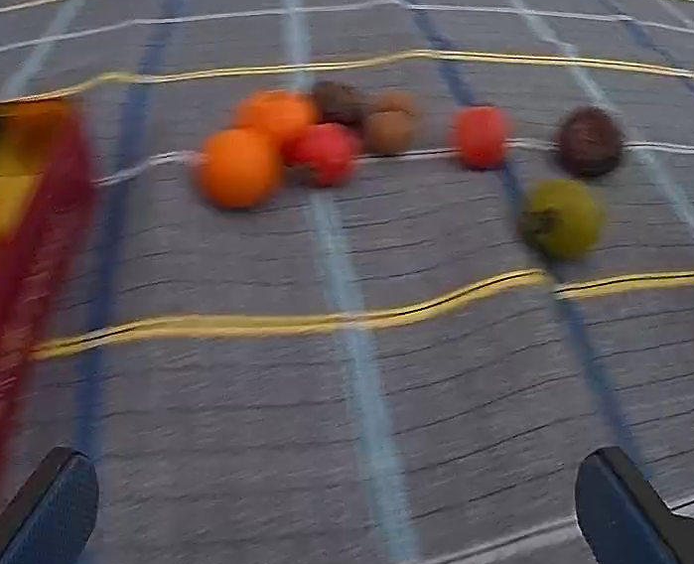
[request] Find the distance between the plaid tabletop at <392, 360> and the red fruit at <325, 154>.
[reply] Roughly 10.9 centimetres.
[request] Please tell me whether the red fruit at <325, 154> or point <348, 37> is farther from the camera.
[reply] Point <348, 37>.
[request] The plaid tabletop at <392, 360> vs point <68, 491>: is the first one farther from the camera?
[reply] Yes.
[request] From where this photo was taken, how far away is the green fruit at <559, 218>?
[reply] Roughly 25.0 centimetres.
